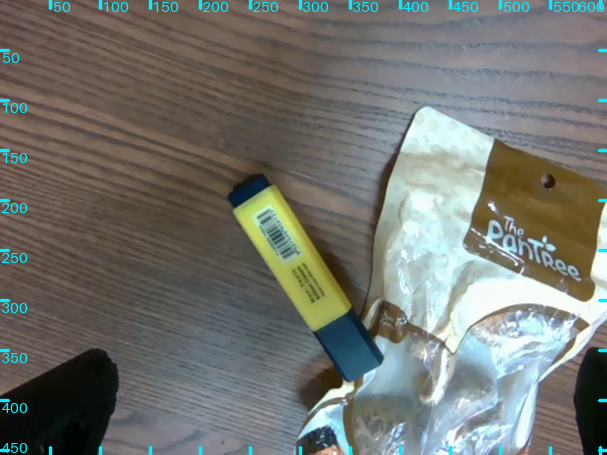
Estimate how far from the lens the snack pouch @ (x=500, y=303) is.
19.3 cm.
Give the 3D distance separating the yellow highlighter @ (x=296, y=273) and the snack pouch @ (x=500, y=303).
10.1 cm.
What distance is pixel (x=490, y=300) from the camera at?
19.3 cm.
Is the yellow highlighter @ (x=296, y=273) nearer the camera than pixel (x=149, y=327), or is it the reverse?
The yellow highlighter @ (x=296, y=273).
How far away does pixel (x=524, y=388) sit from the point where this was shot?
20.7 cm.
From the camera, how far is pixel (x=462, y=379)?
20.0 cm.
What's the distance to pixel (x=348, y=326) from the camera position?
20.9 cm.
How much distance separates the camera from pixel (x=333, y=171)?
21.5 cm.
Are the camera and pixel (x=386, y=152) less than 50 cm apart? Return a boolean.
True
